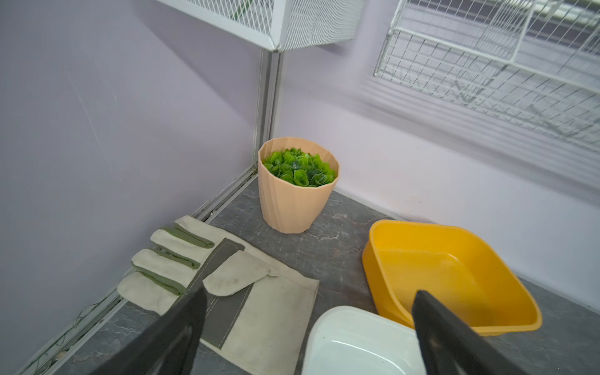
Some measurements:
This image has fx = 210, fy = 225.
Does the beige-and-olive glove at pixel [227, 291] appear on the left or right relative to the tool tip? left
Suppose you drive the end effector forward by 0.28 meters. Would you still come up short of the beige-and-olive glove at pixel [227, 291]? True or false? false
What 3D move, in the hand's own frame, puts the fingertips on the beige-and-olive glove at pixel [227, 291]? left 0.099 meters, down 0.157 meters, forward 0.127 meters
